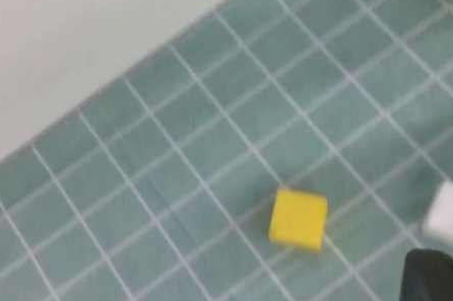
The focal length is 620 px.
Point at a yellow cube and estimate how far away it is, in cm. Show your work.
Position in the image: (299, 215)
Edge pixels: (272, 214), (324, 224)
Apparent size = √((324 − 272)² + (224 − 214)²) = 53 px
Physical size ≈ 3.6 cm
Distance from the camera = focal length × physical size ÷ apparent size = 620 × 3.6 ÷ 53 = 42.1 cm
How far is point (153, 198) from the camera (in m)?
0.495
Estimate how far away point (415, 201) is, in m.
0.456
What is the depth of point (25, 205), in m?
0.513
